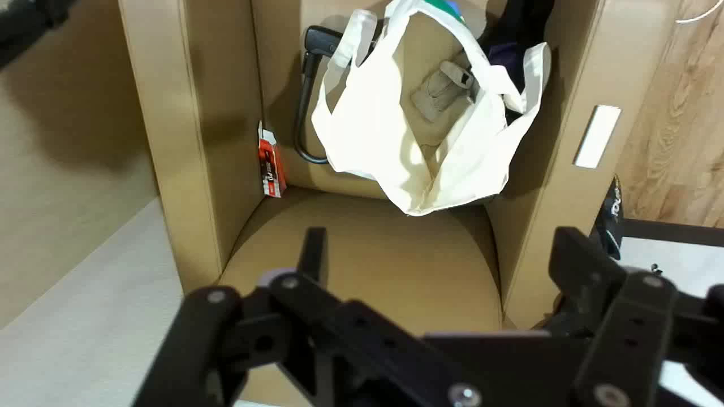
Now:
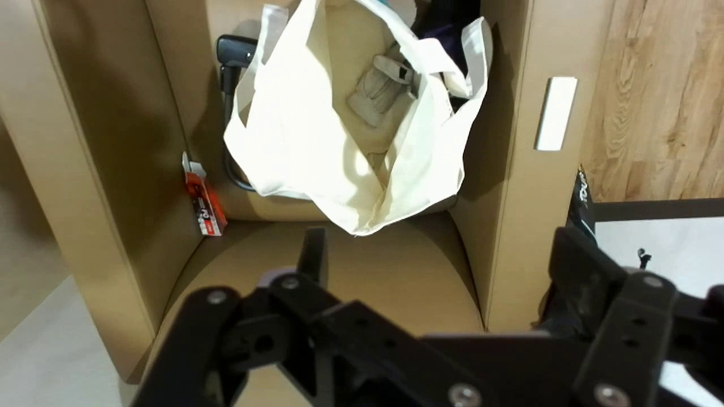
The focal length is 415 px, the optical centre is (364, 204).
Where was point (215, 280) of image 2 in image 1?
[274, 236]
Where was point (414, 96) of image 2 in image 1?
[472, 100]
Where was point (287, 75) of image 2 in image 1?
[374, 77]
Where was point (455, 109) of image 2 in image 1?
[508, 122]
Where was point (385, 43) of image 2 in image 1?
[453, 50]
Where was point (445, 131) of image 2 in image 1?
[498, 139]
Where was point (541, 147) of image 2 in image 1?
[578, 163]
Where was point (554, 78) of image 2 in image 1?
[600, 106]
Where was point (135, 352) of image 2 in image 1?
[202, 285]
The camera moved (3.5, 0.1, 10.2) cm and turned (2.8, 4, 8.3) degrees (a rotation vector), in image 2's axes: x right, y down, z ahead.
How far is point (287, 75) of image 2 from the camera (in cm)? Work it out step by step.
In image 1: (374, 77)
Lens distortion: small
With the camera's turn undone = (374, 77) rotated by (-2.8, -4, -8.3) degrees = (328, 101)
Disparity in x = 328 - 287 = 41 px
Pixels from centre = 328 - 364 = -36 px
Depth = (focal length * move right - pixels from centre * move ahead) / disparity = (415 * 3.5 - (-36) * 10.2) / 41 = (1452.5 - (-367.2)) / 41 = 1819.7 / 41 = 44.4 cm
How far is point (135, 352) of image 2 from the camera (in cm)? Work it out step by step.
In image 1: (202, 285)
Lens distortion: small
With the camera's turn undone = (202, 285) rotated by (-2.8, -4, -8.3) degrees = (181, 335)
Disparity in x = 181 - 135 = 46 px
Pixels from centre = 181 - 364 = -183 px
Depth = (focal length * move right - pixels from centre * move ahead) / disparity = (415 * 3.5 - (-183) * 10.2) / 46 = (1452.5 - (-1866.6)) / 46 = 3319.1 / 46 = 72.2 cm
